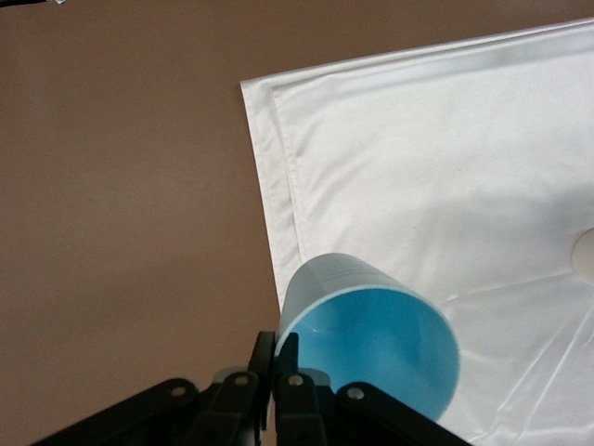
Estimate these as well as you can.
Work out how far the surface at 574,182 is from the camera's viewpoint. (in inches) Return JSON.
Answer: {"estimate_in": 20.1}
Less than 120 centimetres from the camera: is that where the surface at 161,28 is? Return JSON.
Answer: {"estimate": true}
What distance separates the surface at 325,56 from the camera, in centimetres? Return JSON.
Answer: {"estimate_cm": 49.1}
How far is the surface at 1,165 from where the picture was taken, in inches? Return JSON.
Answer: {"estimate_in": 20.0}
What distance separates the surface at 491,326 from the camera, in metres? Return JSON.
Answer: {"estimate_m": 0.539}
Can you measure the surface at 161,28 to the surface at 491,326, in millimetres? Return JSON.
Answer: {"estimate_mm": 639}
